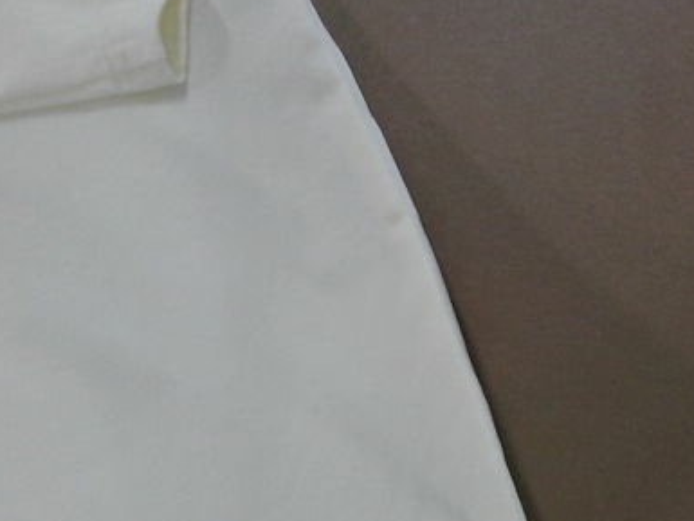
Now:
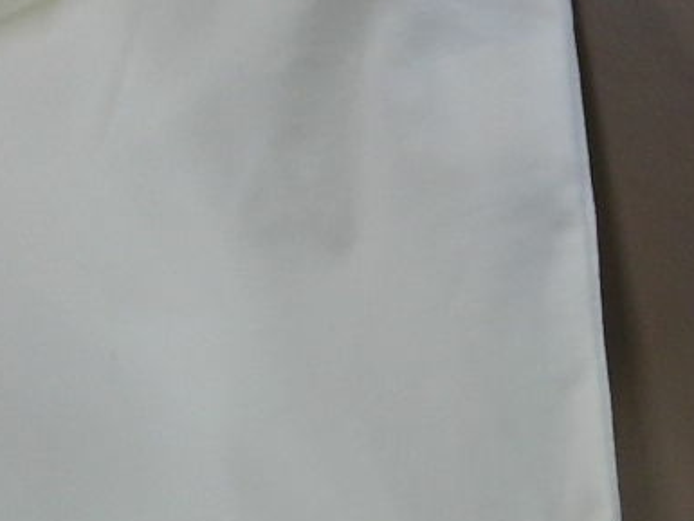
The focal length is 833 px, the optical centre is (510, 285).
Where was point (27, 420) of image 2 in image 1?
out of view
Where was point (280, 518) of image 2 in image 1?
[103, 363]
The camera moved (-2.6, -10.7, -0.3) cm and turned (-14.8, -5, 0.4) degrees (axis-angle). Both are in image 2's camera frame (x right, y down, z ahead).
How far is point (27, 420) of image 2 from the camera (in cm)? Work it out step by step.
Match in image 1: out of view, so can't triangulate
Depth by eye ≈ 27.1 cm
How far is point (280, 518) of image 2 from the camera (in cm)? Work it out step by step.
Match in image 1: (103, 363)
Lens distortion: small
With the camera's turn undone = (103, 363) rotated by (14.8, 5, -0.4) degrees = (187, 150)
Parallax in y = 150 - 518 = -368 px
Pixels from centre = 150 - 285 = -135 px
Depth = (focal length * move down - pixels from centre * move ahead) / parallax = (833 * (-10.7) - (-135) * (-0.3)) / (-368) = (-8913.1 - 40.5) / (-368) = -8953.6 / (-368) = 24.3 cm
